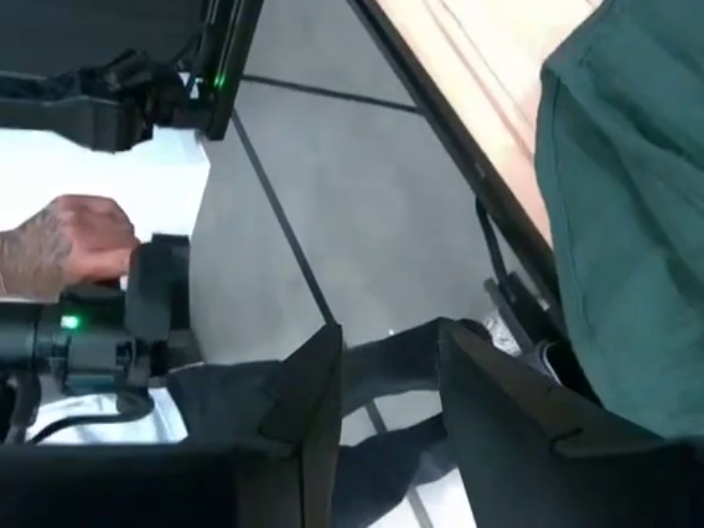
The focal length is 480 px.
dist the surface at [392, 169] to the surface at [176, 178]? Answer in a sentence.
Measured in 3D, the distance from the surface at [392, 169] to the surface at [176, 178] is 5.2 feet.
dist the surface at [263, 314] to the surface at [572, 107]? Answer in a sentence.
Measured in 3D, the distance from the surface at [263, 314] to the surface at [572, 107] is 7.0 feet.
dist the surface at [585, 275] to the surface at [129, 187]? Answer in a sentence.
Measured in 3D, the distance from the surface at [585, 275] to the surface at [129, 187] is 8.7 feet.
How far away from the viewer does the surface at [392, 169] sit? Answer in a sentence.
Relative to the camera, the surface at [392, 169] sits at a depth of 4.7 feet.
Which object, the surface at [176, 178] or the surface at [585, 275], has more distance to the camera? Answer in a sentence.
As for the surface at [176, 178] and the surface at [585, 275], the farther away is the surface at [176, 178].
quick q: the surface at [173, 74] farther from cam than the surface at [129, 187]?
no
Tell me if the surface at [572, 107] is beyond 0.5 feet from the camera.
yes
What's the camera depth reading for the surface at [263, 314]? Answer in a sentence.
From the look of it, the surface at [263, 314] is 7.4 feet from the camera.
